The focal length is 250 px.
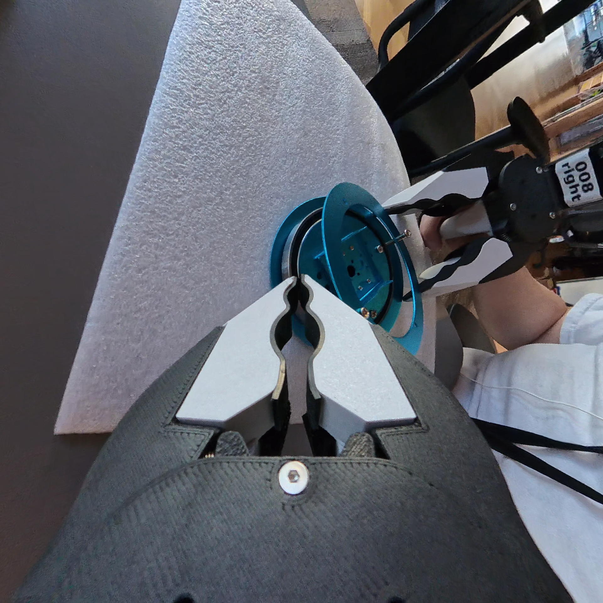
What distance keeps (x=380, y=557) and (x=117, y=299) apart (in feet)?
0.435

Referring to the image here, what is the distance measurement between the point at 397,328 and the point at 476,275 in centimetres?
7.8

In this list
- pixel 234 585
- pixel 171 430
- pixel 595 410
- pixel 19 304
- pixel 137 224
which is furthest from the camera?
pixel 595 410

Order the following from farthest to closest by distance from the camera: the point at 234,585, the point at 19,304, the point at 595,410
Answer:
the point at 595,410 → the point at 19,304 → the point at 234,585

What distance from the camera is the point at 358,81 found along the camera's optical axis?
0.238 m

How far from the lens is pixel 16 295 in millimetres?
102

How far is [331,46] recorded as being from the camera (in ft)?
0.732

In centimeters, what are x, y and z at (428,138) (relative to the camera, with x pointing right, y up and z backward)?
(42.3, 54.1, -84.3)

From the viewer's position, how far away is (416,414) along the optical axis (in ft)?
0.214

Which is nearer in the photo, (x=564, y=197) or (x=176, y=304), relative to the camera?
(x=176, y=304)

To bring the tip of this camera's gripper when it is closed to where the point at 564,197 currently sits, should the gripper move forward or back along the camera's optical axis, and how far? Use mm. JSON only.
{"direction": "forward", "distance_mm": 66}

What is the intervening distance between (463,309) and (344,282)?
0.506m

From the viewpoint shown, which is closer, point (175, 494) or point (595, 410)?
point (175, 494)

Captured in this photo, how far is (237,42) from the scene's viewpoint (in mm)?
168

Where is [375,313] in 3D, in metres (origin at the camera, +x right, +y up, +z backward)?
(0.054, -0.009, -0.185)

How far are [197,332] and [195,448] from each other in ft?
0.281

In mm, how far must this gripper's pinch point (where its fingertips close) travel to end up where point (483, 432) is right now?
251

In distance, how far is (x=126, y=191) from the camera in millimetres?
125

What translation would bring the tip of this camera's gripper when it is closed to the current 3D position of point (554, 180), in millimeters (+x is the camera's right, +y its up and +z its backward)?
(221, 91, -67)

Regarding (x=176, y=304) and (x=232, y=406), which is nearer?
(x=232, y=406)

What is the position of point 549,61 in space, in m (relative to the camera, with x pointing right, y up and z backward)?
(4.505, 4.362, -4.596)

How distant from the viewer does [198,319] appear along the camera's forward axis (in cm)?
13.8

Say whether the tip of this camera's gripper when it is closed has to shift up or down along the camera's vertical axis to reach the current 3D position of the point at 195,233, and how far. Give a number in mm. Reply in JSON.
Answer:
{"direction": "up", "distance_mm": 24}

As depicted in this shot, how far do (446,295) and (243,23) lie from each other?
6.140ft

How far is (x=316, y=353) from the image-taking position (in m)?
0.084

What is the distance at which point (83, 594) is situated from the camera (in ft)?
0.124

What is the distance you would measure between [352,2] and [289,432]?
221.5cm
